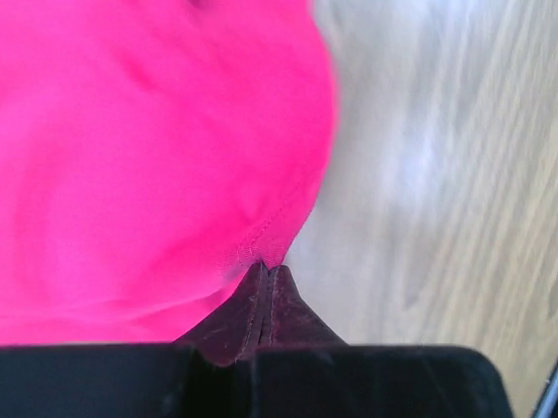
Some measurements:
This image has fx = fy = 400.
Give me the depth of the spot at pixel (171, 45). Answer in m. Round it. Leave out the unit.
0.20

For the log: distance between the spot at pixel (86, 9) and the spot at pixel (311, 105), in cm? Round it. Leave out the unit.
12

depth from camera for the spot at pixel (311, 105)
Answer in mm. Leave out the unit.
215

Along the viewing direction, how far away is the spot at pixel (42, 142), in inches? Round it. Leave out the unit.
9

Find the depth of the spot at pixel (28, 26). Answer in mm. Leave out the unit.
204

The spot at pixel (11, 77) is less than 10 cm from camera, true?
no

